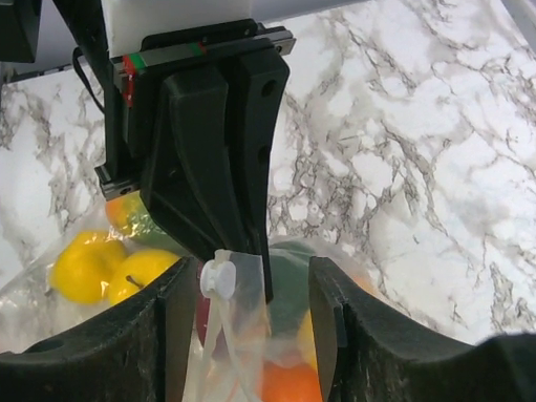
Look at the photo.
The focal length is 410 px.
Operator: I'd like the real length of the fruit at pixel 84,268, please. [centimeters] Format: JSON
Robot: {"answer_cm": 7.3}
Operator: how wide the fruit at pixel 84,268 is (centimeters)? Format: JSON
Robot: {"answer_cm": 5.0}
